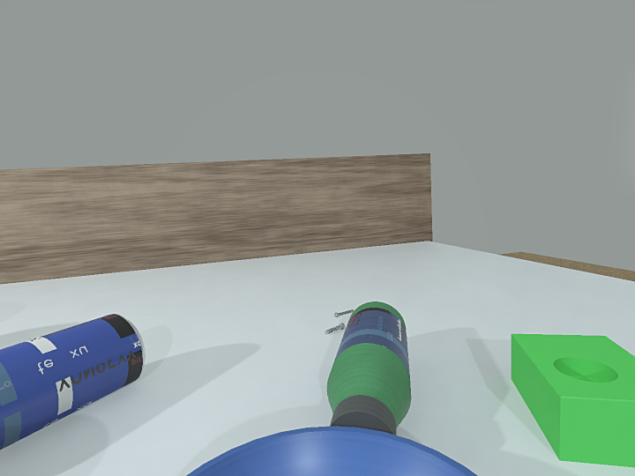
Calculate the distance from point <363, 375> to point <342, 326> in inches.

6.7 in

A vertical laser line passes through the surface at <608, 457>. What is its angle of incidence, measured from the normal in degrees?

90 degrees

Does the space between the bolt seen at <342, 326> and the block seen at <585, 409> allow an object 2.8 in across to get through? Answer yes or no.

yes

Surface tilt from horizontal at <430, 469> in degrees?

65 degrees

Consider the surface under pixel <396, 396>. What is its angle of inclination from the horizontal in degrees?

65 degrees

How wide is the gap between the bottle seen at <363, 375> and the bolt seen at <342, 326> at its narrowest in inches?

1.9 in

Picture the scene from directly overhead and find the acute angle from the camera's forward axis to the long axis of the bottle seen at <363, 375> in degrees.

12 degrees

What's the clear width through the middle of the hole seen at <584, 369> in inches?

1.1 in

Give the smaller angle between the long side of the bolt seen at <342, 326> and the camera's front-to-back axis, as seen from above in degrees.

50 degrees

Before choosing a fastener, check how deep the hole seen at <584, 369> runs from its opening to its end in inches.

0.4 in

